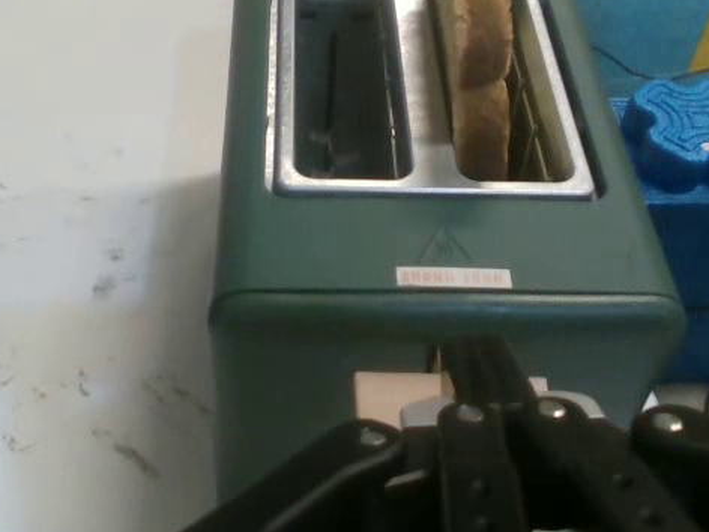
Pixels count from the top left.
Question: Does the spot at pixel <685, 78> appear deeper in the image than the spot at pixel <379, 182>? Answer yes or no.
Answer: Yes

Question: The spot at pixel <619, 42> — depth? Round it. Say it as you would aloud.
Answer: One hundred fifteen centimetres

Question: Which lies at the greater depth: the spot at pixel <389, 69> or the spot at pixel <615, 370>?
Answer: The spot at pixel <389, 69>

